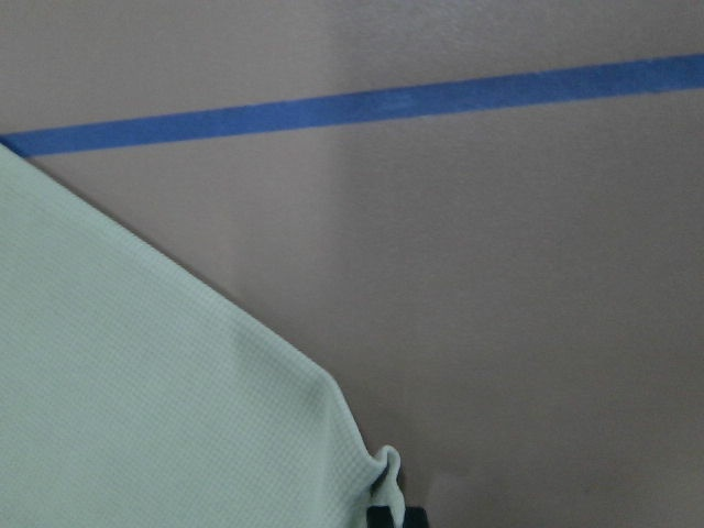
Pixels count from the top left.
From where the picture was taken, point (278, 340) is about 17.8 cm away.
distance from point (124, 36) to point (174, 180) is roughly 5.7 cm
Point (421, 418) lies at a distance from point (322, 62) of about 12.6 cm.
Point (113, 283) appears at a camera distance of 19.3 cm.
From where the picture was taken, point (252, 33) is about 17.9 cm away.
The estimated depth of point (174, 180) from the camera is 18.7 cm.
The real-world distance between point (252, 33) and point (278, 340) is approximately 10.8 cm.
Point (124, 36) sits 18.9 cm from the camera.
